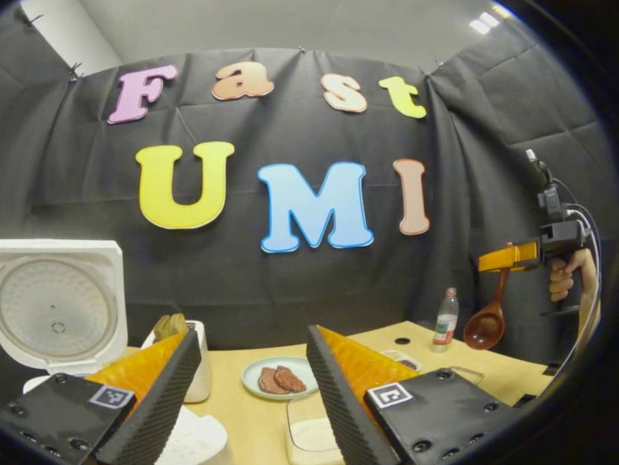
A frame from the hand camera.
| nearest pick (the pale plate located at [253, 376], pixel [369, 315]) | the pale plate located at [253, 376] |
